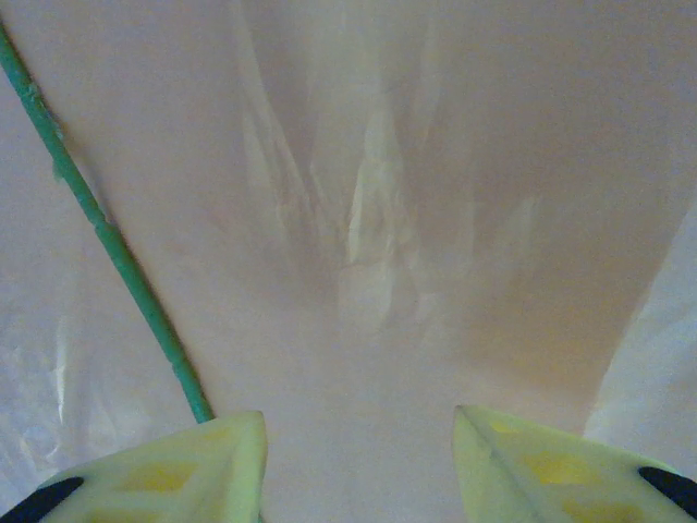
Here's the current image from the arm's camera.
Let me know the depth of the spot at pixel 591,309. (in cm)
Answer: 9.7 cm
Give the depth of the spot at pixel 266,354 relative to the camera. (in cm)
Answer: 13.5 cm
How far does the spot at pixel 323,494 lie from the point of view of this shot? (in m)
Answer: 0.149 m
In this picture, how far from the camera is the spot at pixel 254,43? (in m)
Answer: 0.103 m
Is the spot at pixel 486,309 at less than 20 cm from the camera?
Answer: Yes
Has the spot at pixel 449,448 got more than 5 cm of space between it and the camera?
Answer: Yes
